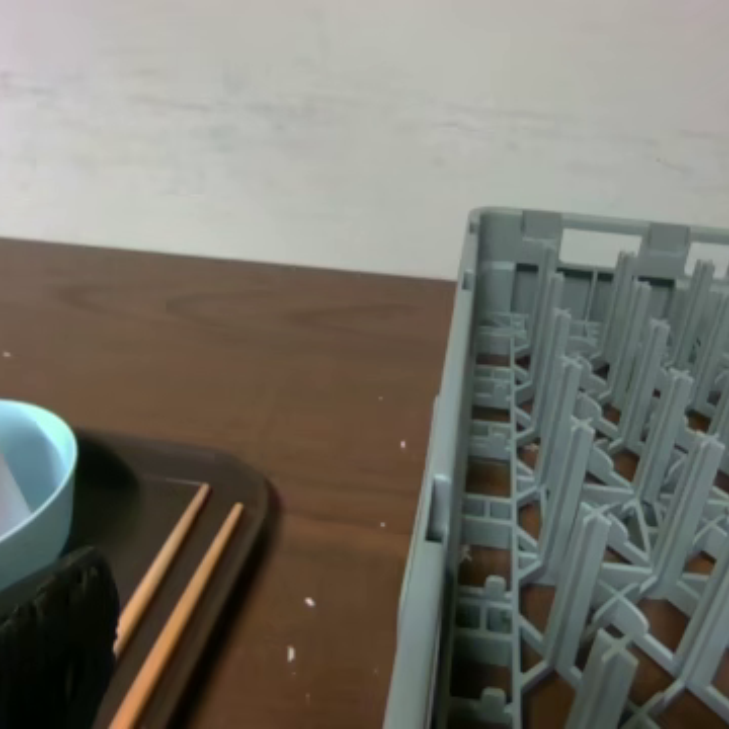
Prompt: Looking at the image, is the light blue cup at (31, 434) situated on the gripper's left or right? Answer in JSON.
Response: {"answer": "left"}

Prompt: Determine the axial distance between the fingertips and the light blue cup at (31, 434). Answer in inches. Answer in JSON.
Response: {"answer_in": 7.9}

